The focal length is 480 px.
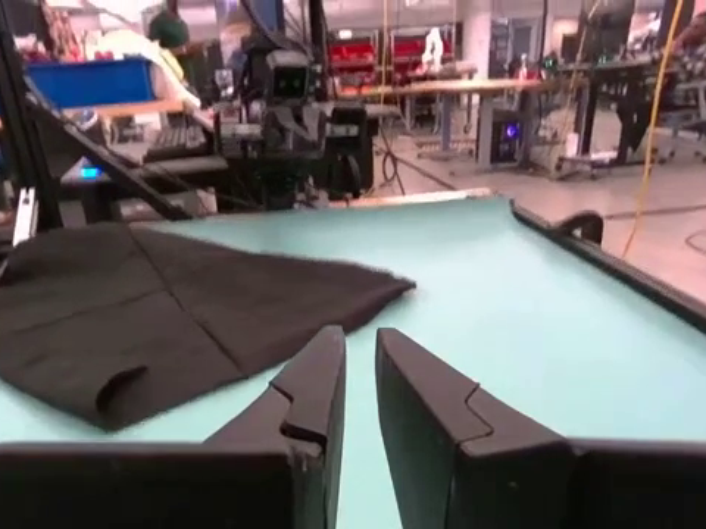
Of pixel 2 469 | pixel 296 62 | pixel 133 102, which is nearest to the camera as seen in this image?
pixel 2 469

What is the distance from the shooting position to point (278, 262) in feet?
1.785

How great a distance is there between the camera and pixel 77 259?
529 millimetres

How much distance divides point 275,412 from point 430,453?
26 millimetres

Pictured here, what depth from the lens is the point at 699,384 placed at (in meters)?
0.357

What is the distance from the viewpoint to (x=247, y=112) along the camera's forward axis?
0.580 metres

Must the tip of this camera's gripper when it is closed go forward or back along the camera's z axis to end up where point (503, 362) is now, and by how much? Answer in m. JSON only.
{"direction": "forward", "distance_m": 0.285}

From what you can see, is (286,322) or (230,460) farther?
(286,322)

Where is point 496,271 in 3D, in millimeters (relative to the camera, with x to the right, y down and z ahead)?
(161, 7, 554)

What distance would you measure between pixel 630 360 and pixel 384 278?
9.17 inches

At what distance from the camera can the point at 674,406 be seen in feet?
1.106

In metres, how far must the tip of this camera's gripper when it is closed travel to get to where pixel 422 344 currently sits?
0.323

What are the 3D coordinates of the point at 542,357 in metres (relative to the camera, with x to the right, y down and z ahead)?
(0.152, 0.076, 0.397)

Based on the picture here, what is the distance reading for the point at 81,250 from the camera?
53.3cm

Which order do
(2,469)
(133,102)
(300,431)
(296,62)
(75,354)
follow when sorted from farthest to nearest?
(133,102), (296,62), (75,354), (300,431), (2,469)

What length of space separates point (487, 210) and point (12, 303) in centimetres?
64.6

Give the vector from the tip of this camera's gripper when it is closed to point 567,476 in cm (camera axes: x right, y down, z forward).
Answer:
(1.8, -0.1, -6.8)

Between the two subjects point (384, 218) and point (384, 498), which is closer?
point (384, 498)

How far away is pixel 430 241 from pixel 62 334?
44.4cm

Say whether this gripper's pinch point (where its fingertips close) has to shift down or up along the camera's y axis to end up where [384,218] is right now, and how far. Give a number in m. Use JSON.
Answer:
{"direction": "up", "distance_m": 0.089}

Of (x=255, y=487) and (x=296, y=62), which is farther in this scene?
(x=296, y=62)

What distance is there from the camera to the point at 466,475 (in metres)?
0.061

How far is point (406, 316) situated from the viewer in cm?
46.5

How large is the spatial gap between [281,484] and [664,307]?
0.520 meters

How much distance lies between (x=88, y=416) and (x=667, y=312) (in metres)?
0.498

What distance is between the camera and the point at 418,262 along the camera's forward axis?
1.887ft

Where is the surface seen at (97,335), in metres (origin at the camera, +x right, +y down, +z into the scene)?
(-0.242, 0.068, 0.427)
